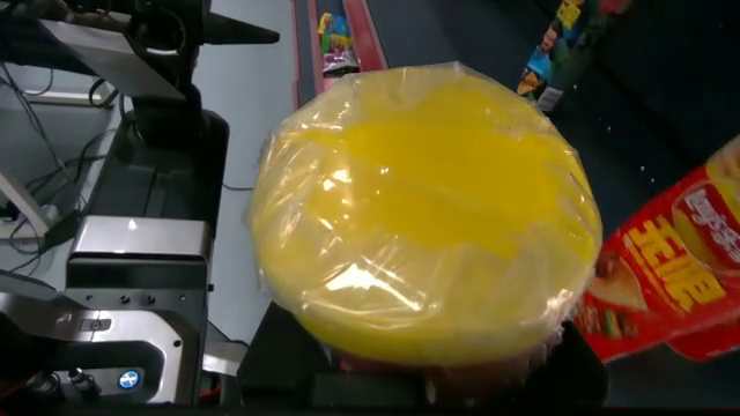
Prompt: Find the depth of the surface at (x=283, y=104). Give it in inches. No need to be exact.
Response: The surface at (x=283, y=104) sits about 68 in away.

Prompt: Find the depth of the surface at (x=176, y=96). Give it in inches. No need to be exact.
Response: The surface at (x=176, y=96) sits about 18 in away.

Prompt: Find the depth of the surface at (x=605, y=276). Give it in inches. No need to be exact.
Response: The surface at (x=605, y=276) sits about 10 in away.

